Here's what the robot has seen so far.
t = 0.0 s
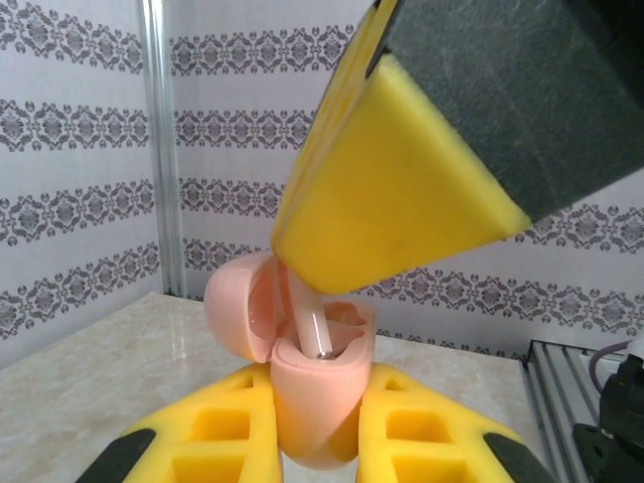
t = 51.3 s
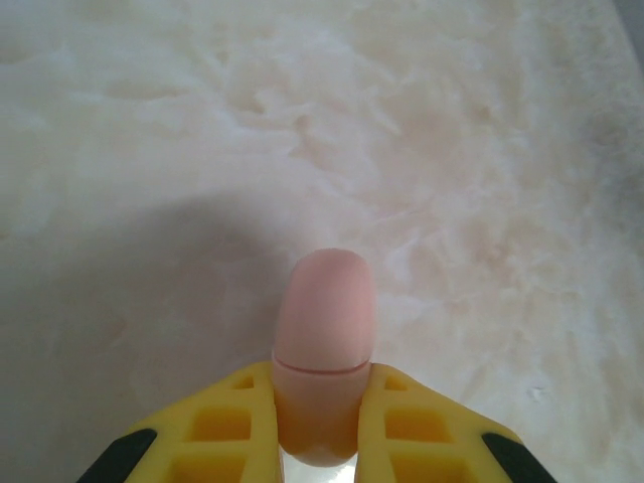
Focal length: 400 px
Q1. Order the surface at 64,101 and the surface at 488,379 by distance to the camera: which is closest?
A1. Between the surface at 64,101 and the surface at 488,379, the one closer to the camera is the surface at 64,101.

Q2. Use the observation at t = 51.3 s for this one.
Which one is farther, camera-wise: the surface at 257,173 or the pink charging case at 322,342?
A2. Between the surface at 257,173 and the pink charging case at 322,342, the object deeper in the scene is the surface at 257,173.

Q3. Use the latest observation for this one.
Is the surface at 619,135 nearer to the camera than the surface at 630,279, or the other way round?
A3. From the camera's viewpoint, the closer of the surface at 630,279 and the surface at 619,135 is the surface at 630,279.

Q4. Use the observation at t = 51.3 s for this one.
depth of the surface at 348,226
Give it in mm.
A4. The distance between the lens and the surface at 348,226 is 150 mm.

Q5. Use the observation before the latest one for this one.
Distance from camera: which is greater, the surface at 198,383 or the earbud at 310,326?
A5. In terms of distance to the camera, between the surface at 198,383 and the earbud at 310,326 the larger belongs to the surface at 198,383.

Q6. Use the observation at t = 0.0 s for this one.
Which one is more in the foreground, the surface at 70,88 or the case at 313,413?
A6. From the camera's viewpoint, the closer of the surface at 70,88 and the case at 313,413 is the case at 313,413.

